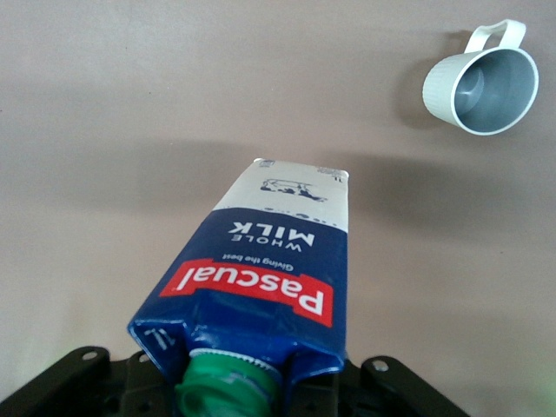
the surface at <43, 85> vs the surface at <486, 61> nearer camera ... The surface at <486, 61>.
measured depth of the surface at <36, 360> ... 0.646 m.
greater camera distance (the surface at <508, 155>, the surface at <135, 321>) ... The surface at <508, 155>.
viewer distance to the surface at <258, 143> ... 0.459 m.
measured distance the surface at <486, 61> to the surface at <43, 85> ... 0.555 m.
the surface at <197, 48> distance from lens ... 0.417 m.
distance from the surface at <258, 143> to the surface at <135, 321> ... 0.387 m.
